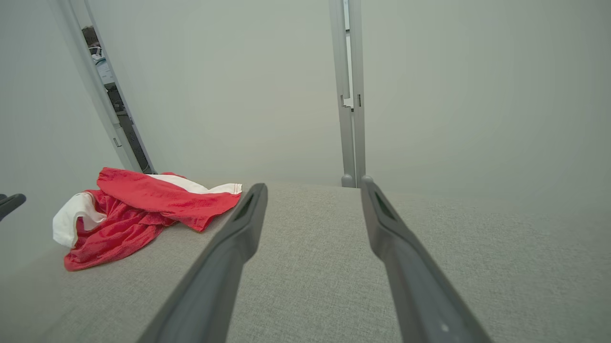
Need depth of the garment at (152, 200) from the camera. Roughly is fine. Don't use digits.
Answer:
Forty-one centimetres
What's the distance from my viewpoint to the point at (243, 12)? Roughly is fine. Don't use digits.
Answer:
Seventy-one centimetres
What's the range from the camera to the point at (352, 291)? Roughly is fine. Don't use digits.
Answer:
Twenty-five centimetres
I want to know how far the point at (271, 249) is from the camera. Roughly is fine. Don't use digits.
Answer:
Thirty-two centimetres
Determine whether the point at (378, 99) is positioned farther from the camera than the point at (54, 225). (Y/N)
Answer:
Y
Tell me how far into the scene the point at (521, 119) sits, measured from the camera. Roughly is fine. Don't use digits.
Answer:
Fifty-six centimetres
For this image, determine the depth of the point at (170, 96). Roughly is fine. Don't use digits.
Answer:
Ninety-six centimetres
